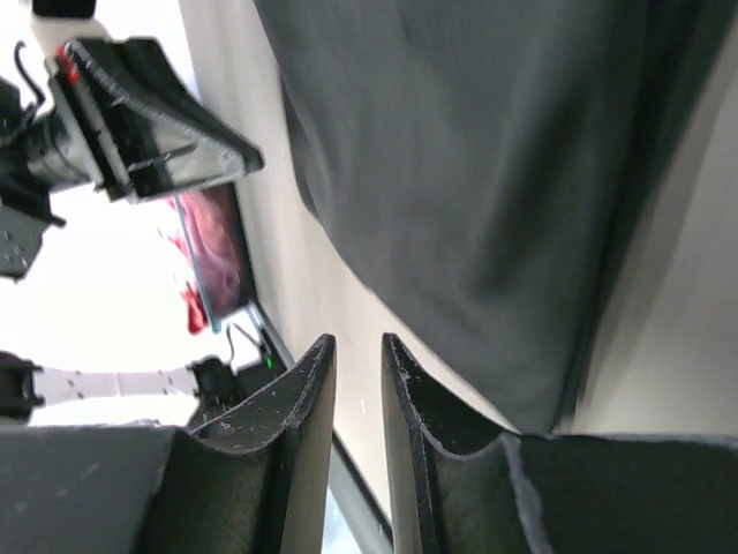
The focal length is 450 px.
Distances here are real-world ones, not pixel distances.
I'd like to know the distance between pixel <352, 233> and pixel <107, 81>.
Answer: 168 mm
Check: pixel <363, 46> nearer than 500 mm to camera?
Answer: yes
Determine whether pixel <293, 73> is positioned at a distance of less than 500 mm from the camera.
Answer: yes
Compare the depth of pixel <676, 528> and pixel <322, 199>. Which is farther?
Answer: pixel <322, 199>
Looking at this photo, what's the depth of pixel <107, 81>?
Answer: 260 mm
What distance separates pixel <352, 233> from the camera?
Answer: 256 mm
